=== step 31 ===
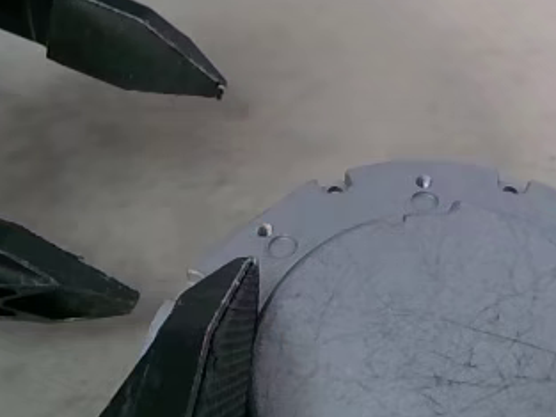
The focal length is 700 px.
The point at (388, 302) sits 102 mm from the camera.
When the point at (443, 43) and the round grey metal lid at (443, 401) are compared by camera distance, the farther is the point at (443, 43).
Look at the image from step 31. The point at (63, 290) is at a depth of 133 mm.
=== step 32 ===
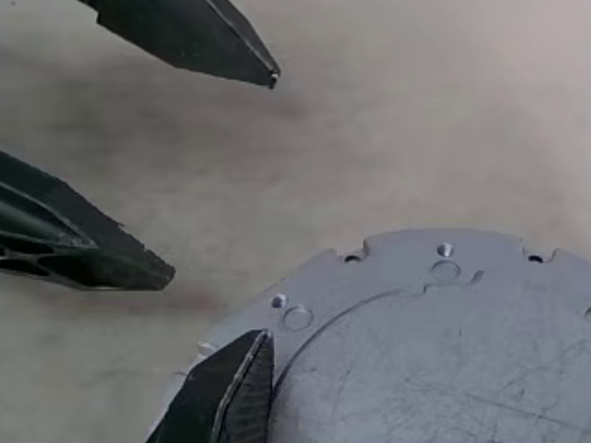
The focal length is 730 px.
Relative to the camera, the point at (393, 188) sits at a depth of 183 mm.
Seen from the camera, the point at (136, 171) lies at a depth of 192 mm.
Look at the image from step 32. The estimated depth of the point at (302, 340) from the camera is 107 mm.
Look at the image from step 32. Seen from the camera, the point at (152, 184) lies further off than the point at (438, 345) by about 87 mm.
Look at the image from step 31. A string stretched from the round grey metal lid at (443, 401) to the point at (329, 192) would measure 42 mm.
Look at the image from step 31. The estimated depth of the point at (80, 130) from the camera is 196 mm.
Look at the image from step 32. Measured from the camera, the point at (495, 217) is 176 mm away.
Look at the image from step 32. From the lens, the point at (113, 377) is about 151 mm away.
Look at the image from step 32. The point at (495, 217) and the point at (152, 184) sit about 86 mm from each other.
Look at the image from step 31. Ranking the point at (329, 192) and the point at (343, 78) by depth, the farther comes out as the point at (343, 78).
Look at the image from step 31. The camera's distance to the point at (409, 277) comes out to 104 mm.
